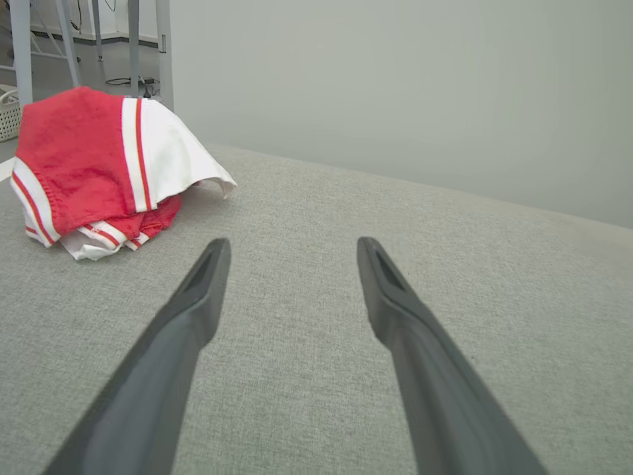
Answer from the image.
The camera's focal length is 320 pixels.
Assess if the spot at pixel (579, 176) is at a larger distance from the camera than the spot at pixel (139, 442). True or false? True
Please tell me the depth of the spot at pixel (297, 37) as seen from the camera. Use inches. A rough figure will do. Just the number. 23
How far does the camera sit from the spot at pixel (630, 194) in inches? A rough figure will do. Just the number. 27
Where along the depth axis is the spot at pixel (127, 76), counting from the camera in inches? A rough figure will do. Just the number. 73
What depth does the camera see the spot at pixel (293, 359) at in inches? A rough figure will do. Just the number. 8
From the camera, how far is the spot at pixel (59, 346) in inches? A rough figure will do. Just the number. 7
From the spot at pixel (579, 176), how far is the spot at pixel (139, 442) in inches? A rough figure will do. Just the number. 33
